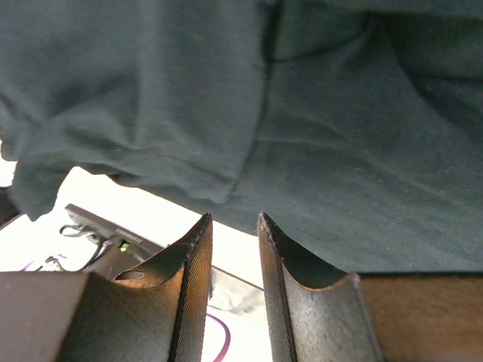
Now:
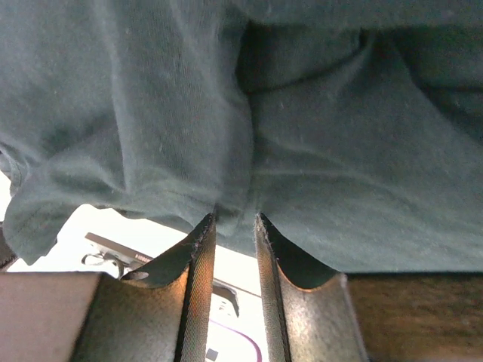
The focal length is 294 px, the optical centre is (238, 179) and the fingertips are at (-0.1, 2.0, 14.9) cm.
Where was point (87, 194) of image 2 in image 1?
[93, 150]
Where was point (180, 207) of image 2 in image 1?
[178, 173]
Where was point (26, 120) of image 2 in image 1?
[39, 73]
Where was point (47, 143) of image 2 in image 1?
[54, 99]
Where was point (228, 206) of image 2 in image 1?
[224, 173]
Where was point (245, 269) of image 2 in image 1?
[226, 246]
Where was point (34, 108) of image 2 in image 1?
[50, 63]
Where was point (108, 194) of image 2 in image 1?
[111, 153]
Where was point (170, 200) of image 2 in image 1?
[169, 166]
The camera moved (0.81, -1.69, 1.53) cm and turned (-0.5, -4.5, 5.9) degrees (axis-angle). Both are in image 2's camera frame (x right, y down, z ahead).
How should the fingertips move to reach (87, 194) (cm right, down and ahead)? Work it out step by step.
Same point in image 1: (93, 150)
Lens distortion: small
Without the rotation = (93, 150) rotated by (0.5, 4.5, -5.9) degrees = (118, 162)
Shift in y = 162 - 194 = -32 px
Pixels from centre = 162 - 179 = -17 px
Depth = (focal length × move down - pixels from centre × move ahead) / shift = (294 × (-1.69) - (-17) × 1.53) / (-32) = (-496.86 - (-26.01)) / (-32) = -470.85 / (-32) = 14.7 cm
Right of the camera = (x - centre x) × depth / focal length = (87 - 238) × 14.7 / 294 = -7.5 cm
Down from the camera = (y - centre y) × depth / focal length = (194 - 179) × 14.7 / 294 = 0.8 cm
Offset = (right, down, depth) - fingertips = (-7.5, 0.8, 14.7) - (-0.1, 2.0, 14.9) = (-7.4, -1.2, -0.2) cm
Between the fingers? no
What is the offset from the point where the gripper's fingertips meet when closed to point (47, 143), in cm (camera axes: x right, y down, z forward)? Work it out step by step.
Same point in image 1: (54, 99)
Lens distortion: small
Without the rotation = (54, 99) rotated by (0.5, 4.5, -5.9) degrees = (77, 117)
Shift in x = 77 - 47 = 30 px
Pixels from centre = 77 - 238 = -161 px
Depth = (focal length × move right - pixels from centre × move ahead) / shift = (294 × 0.81 - (-161) × 1.53) / 30 = (238.14 - (-246.33)) / 30 = 484.47 / 30 = 16.1 cm
Right of the camera = (x - centre x) × depth / focal length = (47 - 238) × 16.1 / 294 = -10.5 cm
Down from the camera = (y - centre y) × depth / focal length = (143 - 179) × 16.1 / 294 = -2.0 cm
Offset = (right, down, depth) - fingertips = (-10.5, -2.0, 16.1) - (-0.1, 2.0, 14.9) = (-10.4, -4.0, 1.2) cm
Between the fingers? no
